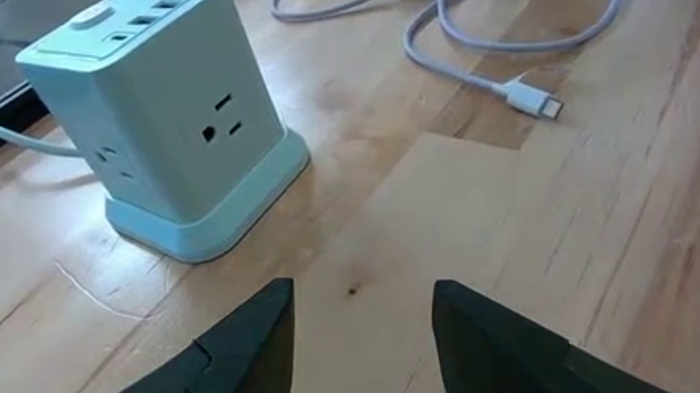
Please estimate how far the small white charger block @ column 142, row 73 lies ahead of the gripper tips along its pointing axis. A rough figure will do. Answer in a sentence. -> In the gripper's forward direction, the gap from the tips to the small white charger block measures 0.08 m.
The small white charger block: lateral and vertical shift needed to align the TCP? A rough figure will do. Answer in a sentence. -> In the plane perpendicular to the gripper's axis, the tool must move to align with the small white charger block by 0.07 m to the left and 0.04 m up.
